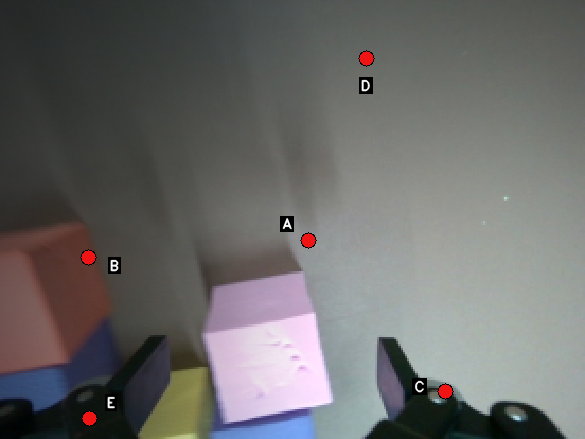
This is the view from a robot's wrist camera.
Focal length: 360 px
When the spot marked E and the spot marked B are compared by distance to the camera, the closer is the spot marked E.
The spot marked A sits 23.7 cm from the camera.
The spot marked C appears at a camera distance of 10.5 cm.
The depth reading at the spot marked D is 21.2 cm.
